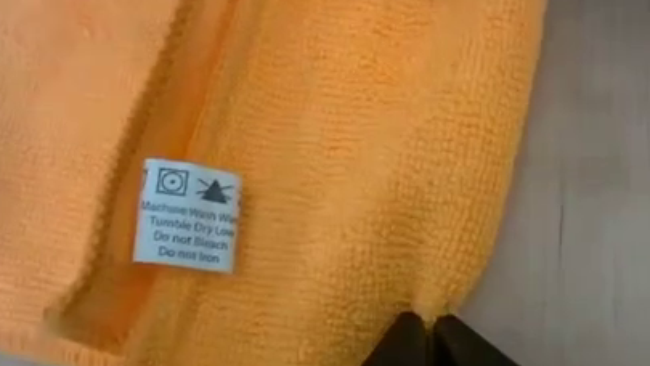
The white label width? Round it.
2cm
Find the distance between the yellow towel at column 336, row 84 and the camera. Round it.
12cm
